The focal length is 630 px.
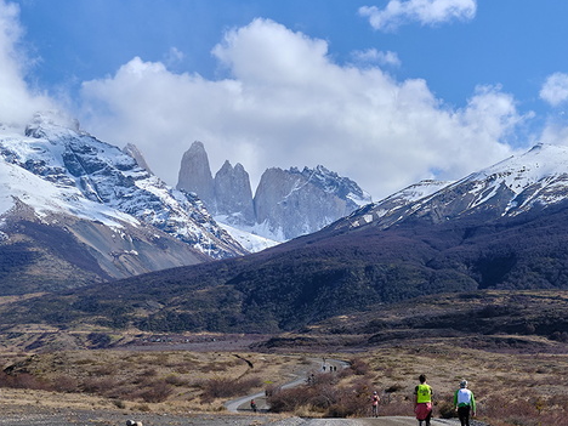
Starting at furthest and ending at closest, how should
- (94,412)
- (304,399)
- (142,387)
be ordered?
(142,387), (304,399), (94,412)

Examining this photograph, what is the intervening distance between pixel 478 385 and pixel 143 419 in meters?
35.0

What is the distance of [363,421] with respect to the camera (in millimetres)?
28576

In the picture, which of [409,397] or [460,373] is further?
[460,373]

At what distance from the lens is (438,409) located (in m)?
33.8

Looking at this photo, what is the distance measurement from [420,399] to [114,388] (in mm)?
36641

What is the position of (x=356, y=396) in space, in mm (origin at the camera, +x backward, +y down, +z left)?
(-40167, 12079, -4746)

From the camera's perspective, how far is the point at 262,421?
3009 centimetres

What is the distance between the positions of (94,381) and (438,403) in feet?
101

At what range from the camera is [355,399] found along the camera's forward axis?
126 feet

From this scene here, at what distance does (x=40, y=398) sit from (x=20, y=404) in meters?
5.36

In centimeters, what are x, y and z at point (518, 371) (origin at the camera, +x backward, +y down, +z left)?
(-6819, 1805, -2654)

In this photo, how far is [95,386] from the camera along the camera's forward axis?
164 feet

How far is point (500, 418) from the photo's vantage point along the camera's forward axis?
1138 inches

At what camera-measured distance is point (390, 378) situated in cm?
6052

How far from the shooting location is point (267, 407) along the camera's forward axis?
4345 centimetres

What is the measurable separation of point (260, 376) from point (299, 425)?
4447cm

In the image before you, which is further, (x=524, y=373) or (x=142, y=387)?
(x=524, y=373)

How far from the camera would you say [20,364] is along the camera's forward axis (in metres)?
59.7

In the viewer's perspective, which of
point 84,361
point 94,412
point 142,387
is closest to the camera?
point 94,412

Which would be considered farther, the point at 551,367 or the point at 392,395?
the point at 551,367

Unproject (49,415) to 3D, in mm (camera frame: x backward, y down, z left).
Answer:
(-27224, 8790, 10064)

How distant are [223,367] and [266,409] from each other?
36.0m
